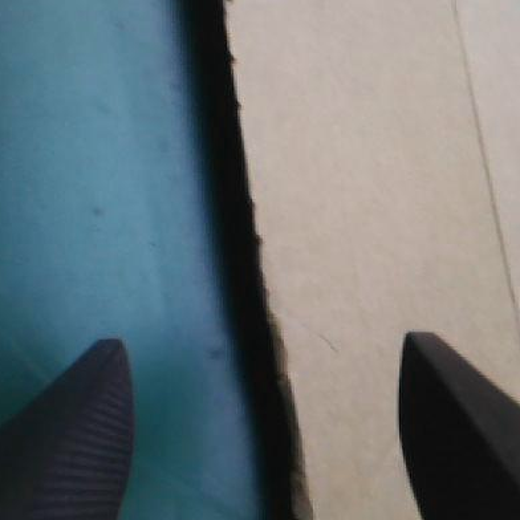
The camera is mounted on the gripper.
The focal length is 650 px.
1. Which way to the box at (x=399, y=125) from the tool tip, left or right?
[A] left
[B] right
[B] right
2. Wrist camera view: which way, up or down, to aim the gripper at the box at (x=399, y=125)?
[A] up
[B] down
[A] up
3. Estimate depth: the box at (x=399, y=125).
[A] 19.4 inches
[B] 42.2 inches
[C] 92.2 inches
[D] 8.9 inches
[D] 8.9 inches
